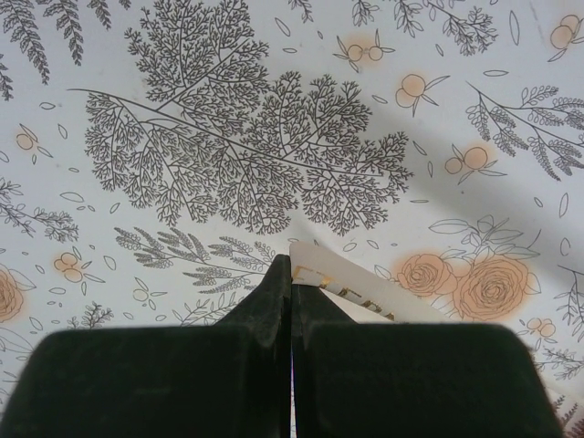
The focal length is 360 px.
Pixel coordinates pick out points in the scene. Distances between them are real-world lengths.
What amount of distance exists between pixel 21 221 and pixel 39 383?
0.19m

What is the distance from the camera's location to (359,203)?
0.18 metres

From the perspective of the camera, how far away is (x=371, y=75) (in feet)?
0.53

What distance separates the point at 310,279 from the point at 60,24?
0.497ft

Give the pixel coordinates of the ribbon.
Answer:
(351, 289)

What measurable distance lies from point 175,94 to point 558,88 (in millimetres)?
176

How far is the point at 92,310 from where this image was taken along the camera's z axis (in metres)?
0.20

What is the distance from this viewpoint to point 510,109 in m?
0.17

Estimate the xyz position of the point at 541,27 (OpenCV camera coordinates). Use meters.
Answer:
(0.110, -0.084, 0.154)

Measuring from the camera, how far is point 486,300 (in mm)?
203

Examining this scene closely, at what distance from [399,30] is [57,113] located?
0.16 metres

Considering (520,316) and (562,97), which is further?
(520,316)

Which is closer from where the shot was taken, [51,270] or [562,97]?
[562,97]

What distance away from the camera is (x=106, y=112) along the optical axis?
164 mm

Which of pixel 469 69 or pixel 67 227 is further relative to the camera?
pixel 67 227

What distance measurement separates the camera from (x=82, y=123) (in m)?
0.17

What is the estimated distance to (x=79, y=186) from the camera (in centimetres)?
17.7

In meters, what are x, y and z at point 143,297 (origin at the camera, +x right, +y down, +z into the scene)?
(-0.081, 0.044, 0.199)
